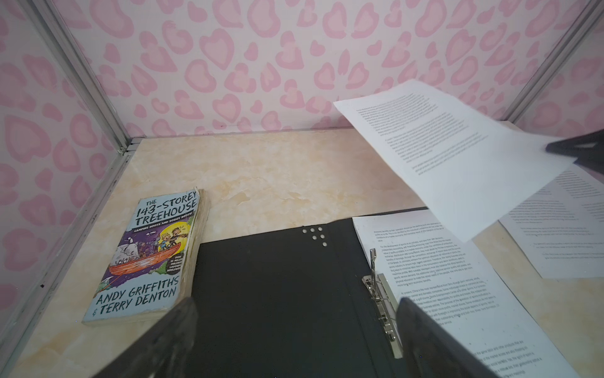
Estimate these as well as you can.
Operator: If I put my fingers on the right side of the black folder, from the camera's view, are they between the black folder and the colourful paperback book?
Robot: no
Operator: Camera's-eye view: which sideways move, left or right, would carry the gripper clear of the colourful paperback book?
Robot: right
